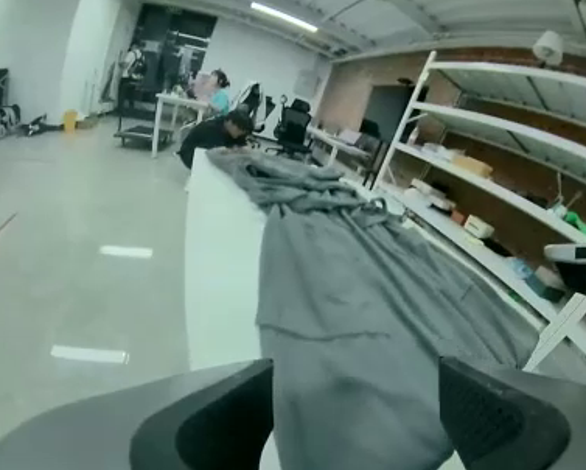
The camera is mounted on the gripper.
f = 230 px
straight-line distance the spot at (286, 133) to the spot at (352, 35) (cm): 252
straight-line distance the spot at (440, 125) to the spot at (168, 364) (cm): 305
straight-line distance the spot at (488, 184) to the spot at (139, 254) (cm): 223
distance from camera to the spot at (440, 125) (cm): 216
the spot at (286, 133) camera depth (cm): 398
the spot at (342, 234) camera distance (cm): 38
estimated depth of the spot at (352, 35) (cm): 384
